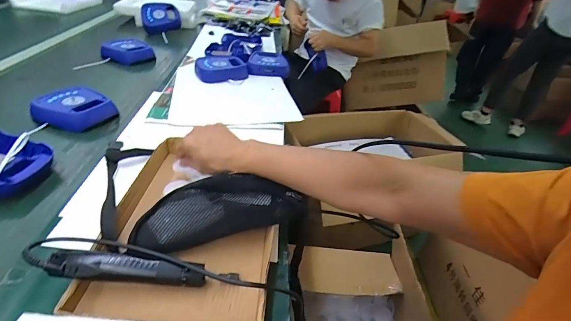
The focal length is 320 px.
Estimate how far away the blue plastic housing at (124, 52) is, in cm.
121.4
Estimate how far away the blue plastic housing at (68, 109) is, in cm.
83.3
